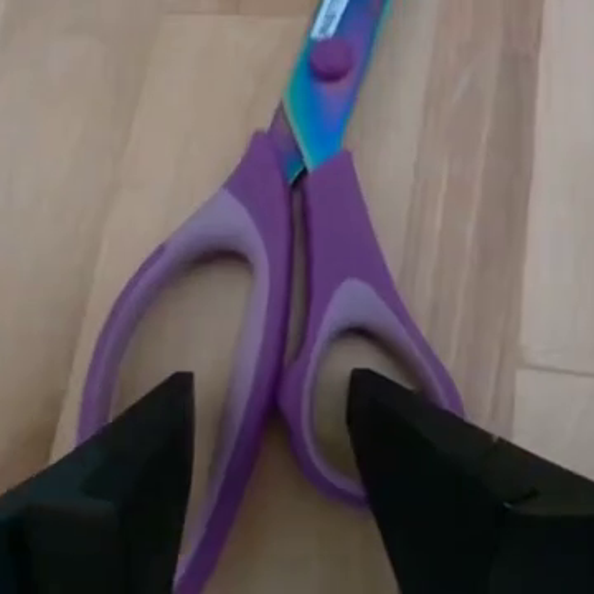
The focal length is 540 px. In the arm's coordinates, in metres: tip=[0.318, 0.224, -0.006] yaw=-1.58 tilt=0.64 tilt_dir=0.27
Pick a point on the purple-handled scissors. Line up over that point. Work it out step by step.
Purple-handled scissors: at (276, 314)
Going straight down, the gripper lands at: (270, 390)
Error right in the picture: about 0.002 m
Error up in the picture: about 0.015 m
Picture right, in the arm's axes = (cos(yaw), sin(yaw)) = (cos(-1.58), sin(-1.58)) = (-0.009, -1.000)
Picture up, in the arm's axes = (-sin(yaw), cos(yaw)) = (1.000, -0.009)
Move = error right * picture right + error up * picture up = 0.002 * (-0.009, -1.000) + 0.015 * (1.000, -0.009) = (0.015, -0.002) m
Target = tip + move = (0.318, 0.224) + (0.015, -0.002) = (0.333, 0.222) m
Distance to move = sqrt(0.015^2 + (-0.002)^2) = 0.015 m
Lined up already (within 0.02 m)? 0.015 < 0.02, so yes
